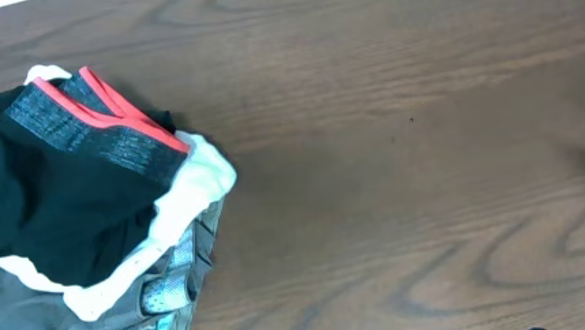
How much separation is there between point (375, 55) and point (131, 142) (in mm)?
350

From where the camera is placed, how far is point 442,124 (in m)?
0.553

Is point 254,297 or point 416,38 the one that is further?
point 416,38

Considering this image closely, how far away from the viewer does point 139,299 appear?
0.402 metres

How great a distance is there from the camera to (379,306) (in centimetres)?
46.6

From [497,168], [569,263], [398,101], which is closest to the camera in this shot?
[569,263]

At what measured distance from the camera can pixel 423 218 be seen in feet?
1.655

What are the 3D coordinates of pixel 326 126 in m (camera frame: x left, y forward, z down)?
(-0.043, 0.561, -0.048)

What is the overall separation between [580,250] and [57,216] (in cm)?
53.5

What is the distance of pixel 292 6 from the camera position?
0.644m

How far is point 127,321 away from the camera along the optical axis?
0.388m

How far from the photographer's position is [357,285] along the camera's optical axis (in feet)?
1.564

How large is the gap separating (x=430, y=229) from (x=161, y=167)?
0.983 feet

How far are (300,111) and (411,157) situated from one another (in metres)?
0.150

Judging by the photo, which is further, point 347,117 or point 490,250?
point 347,117

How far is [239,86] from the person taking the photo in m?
0.592

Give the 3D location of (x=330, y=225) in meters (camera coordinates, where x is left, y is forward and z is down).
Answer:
(-0.044, 0.507, 0.070)

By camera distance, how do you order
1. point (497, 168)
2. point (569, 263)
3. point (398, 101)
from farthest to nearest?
point (398, 101) > point (497, 168) > point (569, 263)

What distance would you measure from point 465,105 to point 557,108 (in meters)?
0.115

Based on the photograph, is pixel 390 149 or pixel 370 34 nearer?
pixel 390 149

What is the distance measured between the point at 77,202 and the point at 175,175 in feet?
0.312

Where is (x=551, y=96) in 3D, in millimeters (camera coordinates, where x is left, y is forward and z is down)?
(-333, 562, -88)

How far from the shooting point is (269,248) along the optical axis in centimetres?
50.0
